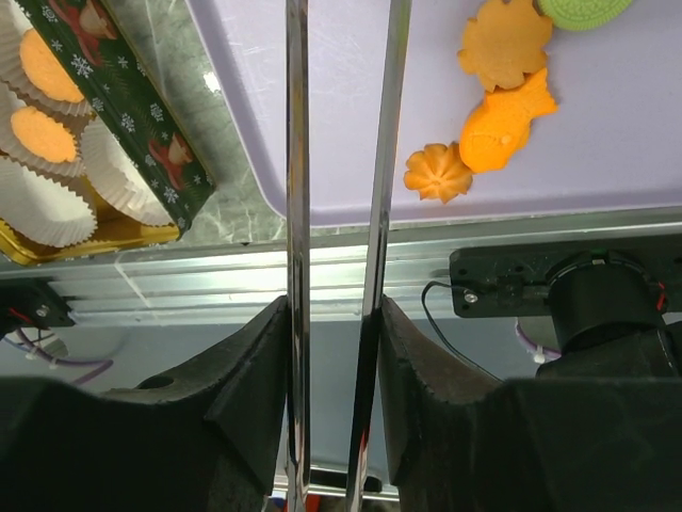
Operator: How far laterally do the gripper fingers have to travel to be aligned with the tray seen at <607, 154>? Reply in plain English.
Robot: 16cm right, approximately.
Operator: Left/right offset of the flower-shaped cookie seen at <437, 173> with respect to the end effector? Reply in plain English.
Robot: 6cm right, approximately.
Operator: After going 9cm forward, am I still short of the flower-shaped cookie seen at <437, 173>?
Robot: yep
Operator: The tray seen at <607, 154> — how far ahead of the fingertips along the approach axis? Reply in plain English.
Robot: 12cm along the approach axis.
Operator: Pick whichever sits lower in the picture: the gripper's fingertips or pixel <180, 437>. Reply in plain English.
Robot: Pixel <180, 437> is lower in the picture.
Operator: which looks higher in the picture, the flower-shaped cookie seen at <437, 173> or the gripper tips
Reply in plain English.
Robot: In the picture, the flower-shaped cookie seen at <437, 173> appears higher than the gripper tips.
